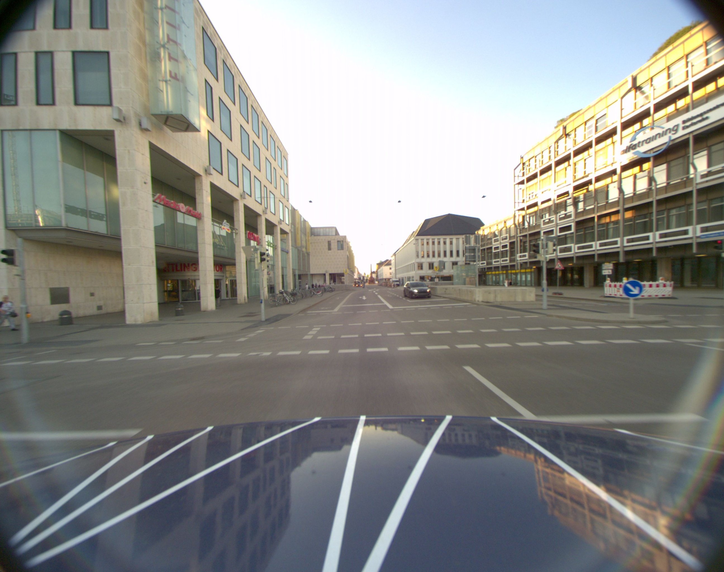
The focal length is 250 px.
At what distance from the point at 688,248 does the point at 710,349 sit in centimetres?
2458

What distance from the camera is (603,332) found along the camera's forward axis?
7.41 m

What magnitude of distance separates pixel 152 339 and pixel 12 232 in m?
10.2

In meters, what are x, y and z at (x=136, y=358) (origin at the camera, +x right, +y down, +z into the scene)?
(-5.90, 1.81, 6.60)

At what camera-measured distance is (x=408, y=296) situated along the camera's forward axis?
24.5 m

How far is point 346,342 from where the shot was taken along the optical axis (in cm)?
749

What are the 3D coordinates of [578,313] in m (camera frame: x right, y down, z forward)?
(9.47, 1.09, 11.21)

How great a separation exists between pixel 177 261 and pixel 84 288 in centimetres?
996

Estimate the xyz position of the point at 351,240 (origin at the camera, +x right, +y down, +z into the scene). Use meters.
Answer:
(-3.32, -13.68, 72.70)

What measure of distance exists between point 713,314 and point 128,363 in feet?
67.6

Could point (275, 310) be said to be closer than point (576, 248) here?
Yes

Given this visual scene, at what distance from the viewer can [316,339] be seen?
8.24 meters

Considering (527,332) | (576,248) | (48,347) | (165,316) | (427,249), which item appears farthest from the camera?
(427,249)

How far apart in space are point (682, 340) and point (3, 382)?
15.0 metres

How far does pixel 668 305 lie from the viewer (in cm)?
1397

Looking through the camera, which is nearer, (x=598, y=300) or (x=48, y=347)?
(x=48, y=347)

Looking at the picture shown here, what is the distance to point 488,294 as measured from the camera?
617 inches

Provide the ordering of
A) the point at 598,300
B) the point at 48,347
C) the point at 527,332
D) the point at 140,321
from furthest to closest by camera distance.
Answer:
the point at 598,300 > the point at 140,321 > the point at 48,347 > the point at 527,332

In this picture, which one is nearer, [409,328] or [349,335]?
[349,335]

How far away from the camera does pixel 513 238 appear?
4396 centimetres

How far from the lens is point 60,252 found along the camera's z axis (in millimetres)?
13954

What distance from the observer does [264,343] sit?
25.7 ft

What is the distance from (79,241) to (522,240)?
1942 inches
